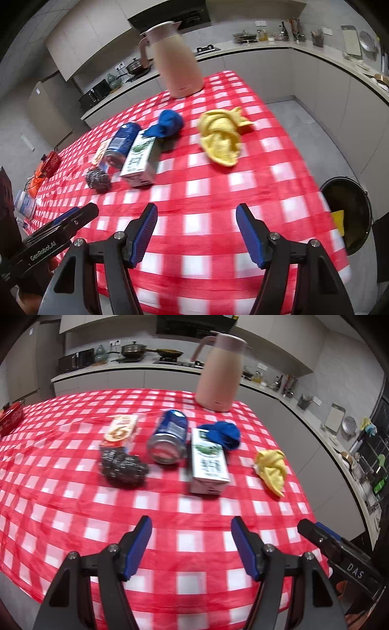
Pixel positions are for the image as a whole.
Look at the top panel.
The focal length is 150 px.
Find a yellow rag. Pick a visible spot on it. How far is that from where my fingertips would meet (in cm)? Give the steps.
Where the fingertips would meet: pixel (197, 208), depth ≈ 12.9 cm
Yellow rag: pixel (222, 137), depth ≈ 22.0 cm
Ahead = object depth − fingertip depth = 22.0 − 12.9 = 9.1 cm
Right of the fingertips ≈ 3.9 cm
Down from the fingertips ≈ -8.1 cm
Straight-line distance = √(ahead² + right² + down²) = √(9.1² + 3.9² + (-8.1)²) = 12.8 cm
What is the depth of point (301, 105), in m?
1.45
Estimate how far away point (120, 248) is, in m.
0.07
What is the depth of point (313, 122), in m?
1.25
